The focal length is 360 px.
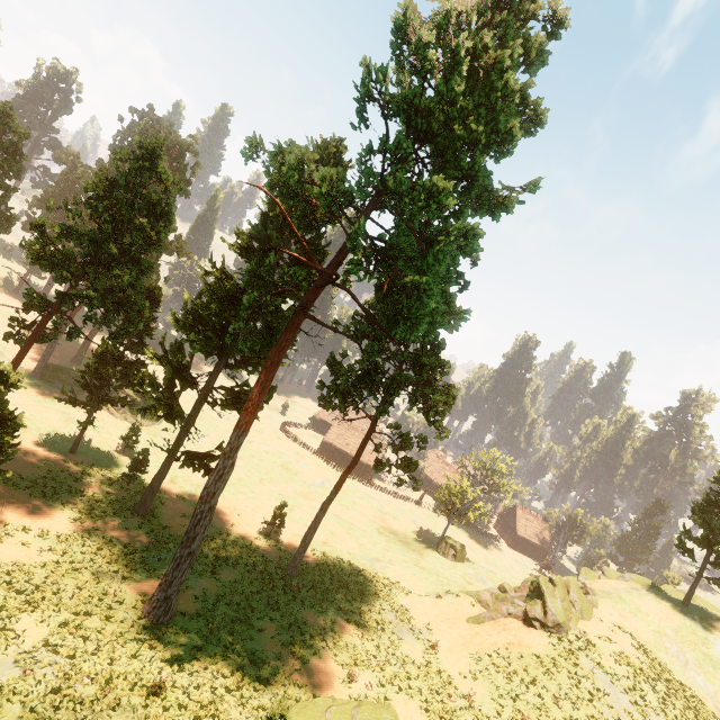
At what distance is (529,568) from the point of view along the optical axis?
68.3 m

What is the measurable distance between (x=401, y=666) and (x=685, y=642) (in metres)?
24.0

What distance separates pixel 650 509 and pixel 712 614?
51.3m

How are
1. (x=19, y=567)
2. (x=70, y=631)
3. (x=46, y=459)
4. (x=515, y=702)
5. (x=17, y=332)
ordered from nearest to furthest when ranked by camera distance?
(x=70, y=631), (x=19, y=567), (x=515, y=702), (x=17, y=332), (x=46, y=459)

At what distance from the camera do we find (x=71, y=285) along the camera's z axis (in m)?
22.0

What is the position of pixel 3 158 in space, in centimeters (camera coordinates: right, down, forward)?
(-3703, -2100, 3744)

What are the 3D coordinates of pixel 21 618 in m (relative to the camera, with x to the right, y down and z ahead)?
(-14.73, 11.25, 15.69)

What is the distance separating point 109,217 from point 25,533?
1908 centimetres

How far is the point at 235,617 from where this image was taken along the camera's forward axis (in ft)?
70.5

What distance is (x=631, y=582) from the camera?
35281mm

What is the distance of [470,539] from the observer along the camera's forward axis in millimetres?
65125

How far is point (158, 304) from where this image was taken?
32.7m

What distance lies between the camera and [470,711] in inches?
771

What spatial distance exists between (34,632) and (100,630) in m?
2.44

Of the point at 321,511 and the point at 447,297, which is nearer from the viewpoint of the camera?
the point at 447,297

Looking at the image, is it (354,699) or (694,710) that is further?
(694,710)

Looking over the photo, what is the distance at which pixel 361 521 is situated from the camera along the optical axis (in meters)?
49.9

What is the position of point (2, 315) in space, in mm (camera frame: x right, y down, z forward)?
(-51563, -6415, 51969)

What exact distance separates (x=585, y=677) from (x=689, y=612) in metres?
17.9

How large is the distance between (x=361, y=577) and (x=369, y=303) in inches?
964

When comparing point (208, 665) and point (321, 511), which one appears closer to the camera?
point (208, 665)

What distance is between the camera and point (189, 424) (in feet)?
92.4

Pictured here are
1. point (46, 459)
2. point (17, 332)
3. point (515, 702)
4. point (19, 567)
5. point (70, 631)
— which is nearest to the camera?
point (70, 631)
